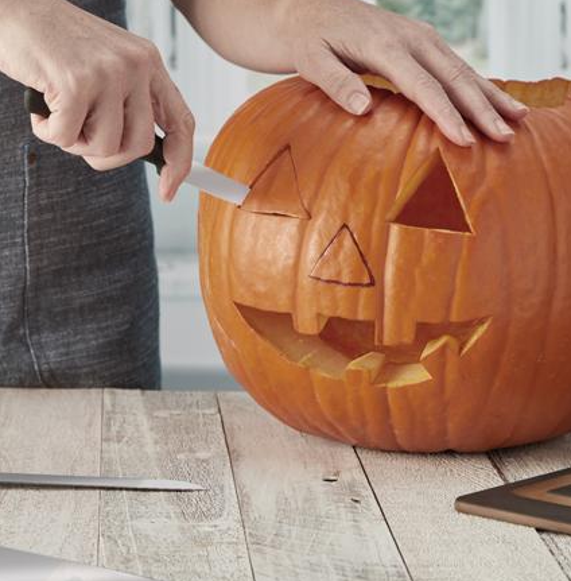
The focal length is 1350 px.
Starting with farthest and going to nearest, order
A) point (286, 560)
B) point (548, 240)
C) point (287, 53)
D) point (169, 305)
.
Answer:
point (169, 305) → point (287, 53) → point (548, 240) → point (286, 560)

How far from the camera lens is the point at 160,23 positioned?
2.77 m

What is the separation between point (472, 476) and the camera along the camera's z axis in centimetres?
101

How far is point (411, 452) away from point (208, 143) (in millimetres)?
1720

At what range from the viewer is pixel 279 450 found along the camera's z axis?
3.46 ft

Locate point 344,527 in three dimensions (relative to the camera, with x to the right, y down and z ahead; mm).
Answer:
(38, 154, 890)

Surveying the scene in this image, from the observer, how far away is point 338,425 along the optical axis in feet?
3.45

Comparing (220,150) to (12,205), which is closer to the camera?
(220,150)

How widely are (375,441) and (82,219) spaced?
0.45 m

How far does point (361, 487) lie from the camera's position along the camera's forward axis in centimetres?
97

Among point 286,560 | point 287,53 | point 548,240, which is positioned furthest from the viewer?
point 287,53

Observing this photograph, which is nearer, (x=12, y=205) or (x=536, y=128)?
(x=536, y=128)

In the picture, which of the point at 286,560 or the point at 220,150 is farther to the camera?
the point at 220,150

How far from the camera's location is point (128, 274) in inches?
55.5

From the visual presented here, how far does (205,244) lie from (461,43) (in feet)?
6.11

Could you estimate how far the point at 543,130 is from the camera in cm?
102

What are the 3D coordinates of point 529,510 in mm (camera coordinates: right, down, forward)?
(161, 144, 905)

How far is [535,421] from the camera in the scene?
1037mm

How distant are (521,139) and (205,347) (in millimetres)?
1606

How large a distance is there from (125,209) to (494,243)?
1.73ft

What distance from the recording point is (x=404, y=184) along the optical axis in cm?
100

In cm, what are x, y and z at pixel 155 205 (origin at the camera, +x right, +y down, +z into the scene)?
(-26, -17, 267)

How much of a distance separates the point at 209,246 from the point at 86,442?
184 mm
